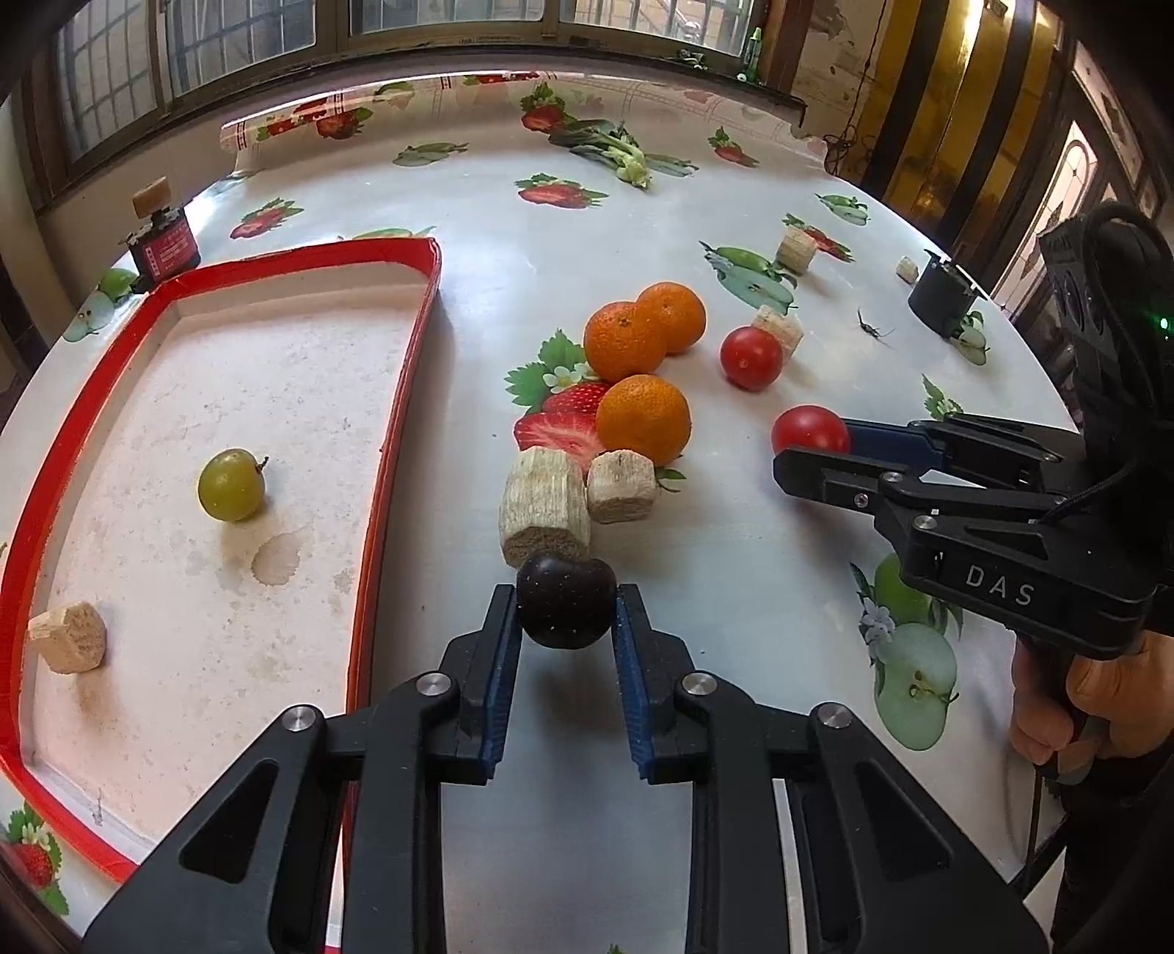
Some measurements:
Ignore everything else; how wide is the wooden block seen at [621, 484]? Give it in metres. About 0.022 metres.
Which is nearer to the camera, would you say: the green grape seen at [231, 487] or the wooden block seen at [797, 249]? The green grape.
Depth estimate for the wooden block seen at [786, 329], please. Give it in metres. About 0.209 metres.
